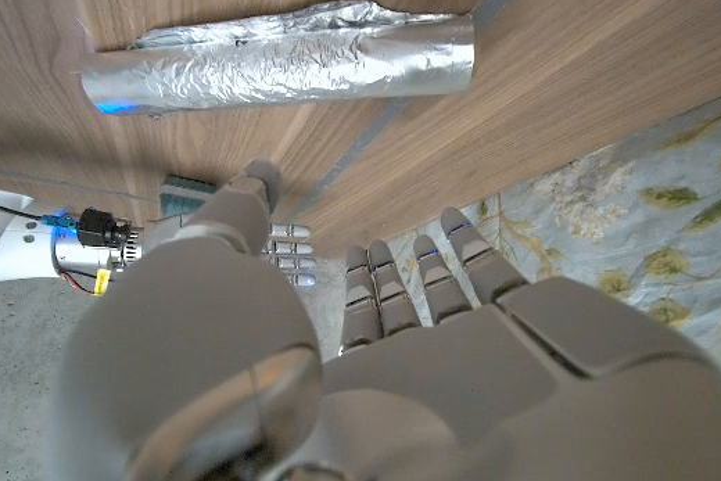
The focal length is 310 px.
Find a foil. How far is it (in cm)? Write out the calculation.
Location: (339, 50)
Edges: (82, 68), (473, 42)
Apparent size = sqrt((473 - 82)^2 + (68 - 42)^2) = 392 px
True size: about 29.9 cm
Depth = focal length * true size / apparent size = 310 * 29.9 / 392 = 23.6 cm
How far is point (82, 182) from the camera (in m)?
0.47
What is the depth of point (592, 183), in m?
0.37
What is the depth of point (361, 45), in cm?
21.8
